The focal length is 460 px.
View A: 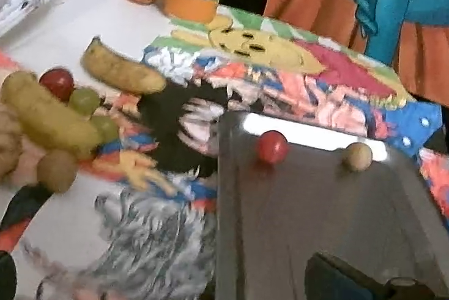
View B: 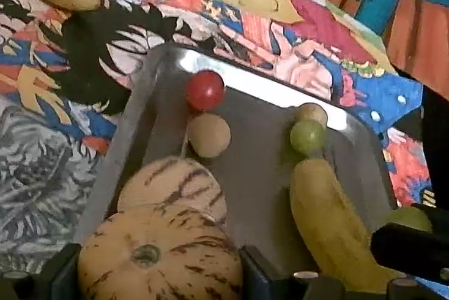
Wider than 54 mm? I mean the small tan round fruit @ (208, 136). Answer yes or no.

No

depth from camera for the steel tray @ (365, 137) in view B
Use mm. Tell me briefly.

Somewhere near 354 mm.

